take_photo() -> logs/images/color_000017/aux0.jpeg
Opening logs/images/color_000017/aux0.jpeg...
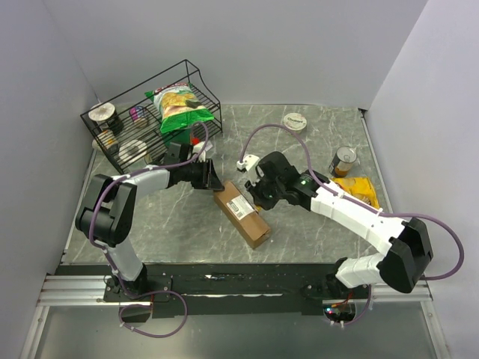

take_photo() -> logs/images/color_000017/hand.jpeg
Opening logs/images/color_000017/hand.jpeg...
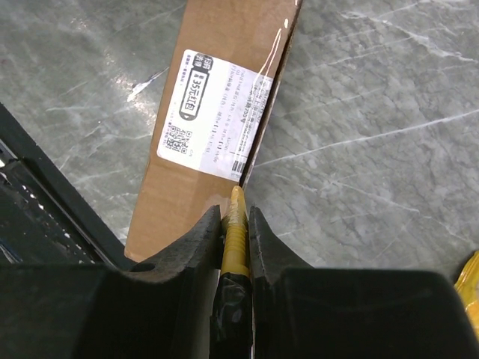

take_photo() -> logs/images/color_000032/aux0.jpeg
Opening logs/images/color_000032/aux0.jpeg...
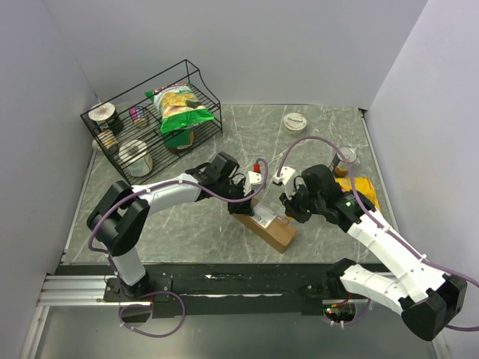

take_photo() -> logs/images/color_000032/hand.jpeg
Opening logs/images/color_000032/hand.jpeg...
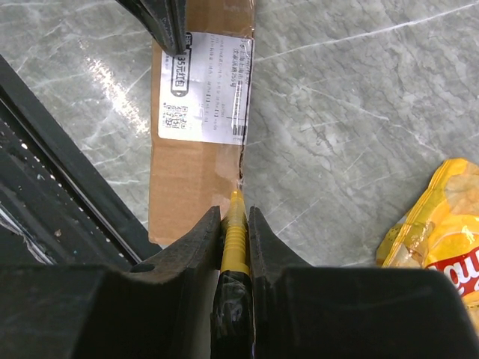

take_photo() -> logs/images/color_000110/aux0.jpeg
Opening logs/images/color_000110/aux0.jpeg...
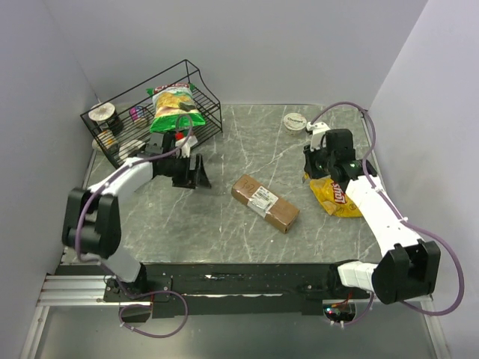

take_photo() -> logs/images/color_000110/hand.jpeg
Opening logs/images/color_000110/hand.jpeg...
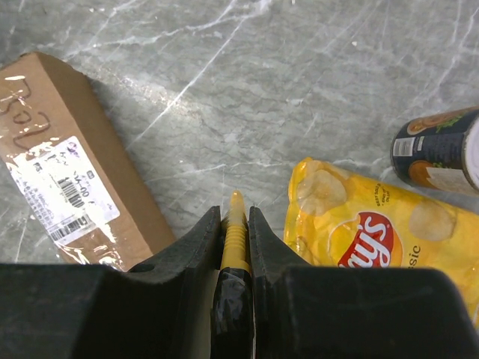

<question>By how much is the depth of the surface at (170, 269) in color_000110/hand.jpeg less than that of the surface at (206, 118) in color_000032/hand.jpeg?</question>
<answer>5.5 inches</answer>
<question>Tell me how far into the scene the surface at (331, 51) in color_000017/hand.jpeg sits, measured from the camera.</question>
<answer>about 10.4 inches</answer>
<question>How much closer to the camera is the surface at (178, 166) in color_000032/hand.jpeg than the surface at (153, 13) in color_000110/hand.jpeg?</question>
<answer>3.3 inches</answer>
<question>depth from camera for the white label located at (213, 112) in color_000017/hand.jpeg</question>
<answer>about 7.8 inches</answer>
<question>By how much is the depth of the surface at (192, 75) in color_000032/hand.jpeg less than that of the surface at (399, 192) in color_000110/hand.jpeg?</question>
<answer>3.1 inches</answer>
